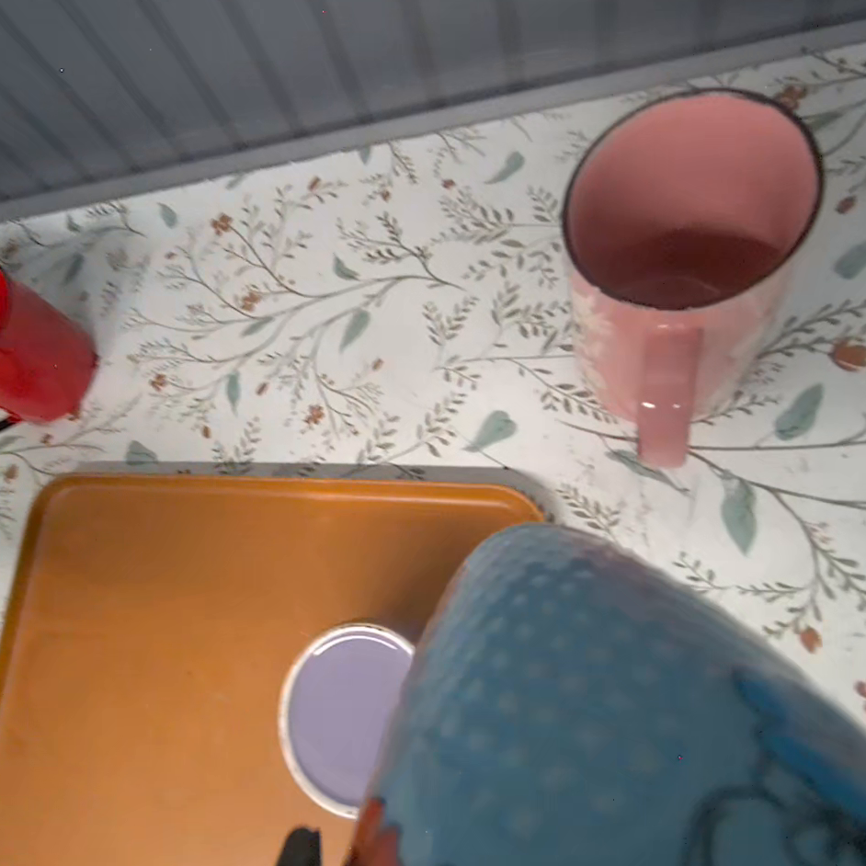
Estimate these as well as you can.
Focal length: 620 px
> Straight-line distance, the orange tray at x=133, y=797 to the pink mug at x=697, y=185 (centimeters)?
43.3 cm
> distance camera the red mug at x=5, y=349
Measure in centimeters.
42.1 cm
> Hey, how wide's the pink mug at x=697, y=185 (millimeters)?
84 mm
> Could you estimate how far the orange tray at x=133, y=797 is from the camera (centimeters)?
38.9 cm
